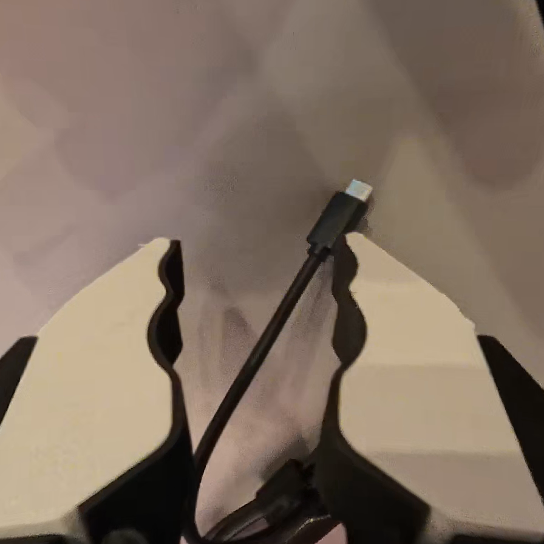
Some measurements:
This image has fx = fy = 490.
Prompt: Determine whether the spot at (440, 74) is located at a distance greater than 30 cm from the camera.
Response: No.

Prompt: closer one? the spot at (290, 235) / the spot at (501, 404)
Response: The spot at (501, 404).

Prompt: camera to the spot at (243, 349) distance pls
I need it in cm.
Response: Around 19.0 cm.

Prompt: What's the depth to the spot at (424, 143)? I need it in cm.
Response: Around 17.2 cm.

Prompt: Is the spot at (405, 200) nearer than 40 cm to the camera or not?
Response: Yes.

